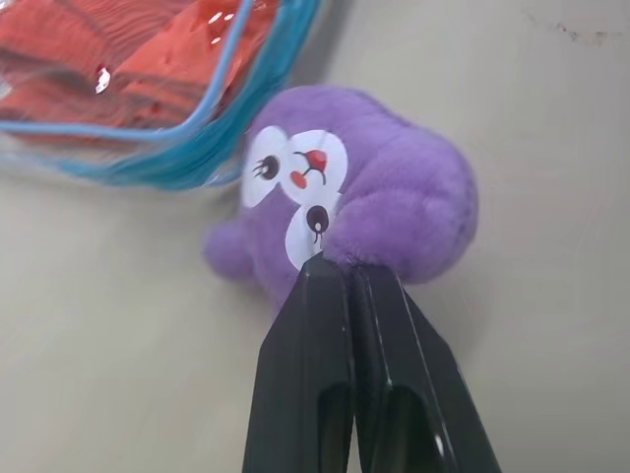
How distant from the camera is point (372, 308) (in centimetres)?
6.9

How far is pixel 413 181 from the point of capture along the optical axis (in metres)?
0.094

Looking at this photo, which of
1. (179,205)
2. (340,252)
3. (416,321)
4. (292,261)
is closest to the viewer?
(416,321)

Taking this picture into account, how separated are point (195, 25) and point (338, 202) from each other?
143 mm

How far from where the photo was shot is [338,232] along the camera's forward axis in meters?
0.094

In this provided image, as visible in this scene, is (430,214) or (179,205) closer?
(430,214)

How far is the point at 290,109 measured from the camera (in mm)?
131

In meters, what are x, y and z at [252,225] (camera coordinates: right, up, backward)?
(-0.021, 0.005, -0.138)

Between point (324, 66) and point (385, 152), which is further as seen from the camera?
point (324, 66)

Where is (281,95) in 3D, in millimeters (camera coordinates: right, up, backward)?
(-11, 52, -140)

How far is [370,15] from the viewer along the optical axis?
215 mm

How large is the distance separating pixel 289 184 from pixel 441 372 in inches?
3.15

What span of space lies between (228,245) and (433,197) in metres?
0.090

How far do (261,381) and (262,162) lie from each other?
0.296ft

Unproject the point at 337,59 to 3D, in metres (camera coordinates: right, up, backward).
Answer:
(0.014, 0.097, -0.210)

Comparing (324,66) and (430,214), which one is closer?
(430,214)

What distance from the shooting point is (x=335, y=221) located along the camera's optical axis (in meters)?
0.104

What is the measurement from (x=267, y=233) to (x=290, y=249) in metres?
0.013

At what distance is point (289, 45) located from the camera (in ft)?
0.625

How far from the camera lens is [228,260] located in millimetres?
158

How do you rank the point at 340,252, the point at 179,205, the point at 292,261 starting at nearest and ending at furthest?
the point at 340,252
the point at 292,261
the point at 179,205

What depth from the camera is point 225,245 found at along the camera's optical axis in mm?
157

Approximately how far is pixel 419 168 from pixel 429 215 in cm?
1.3
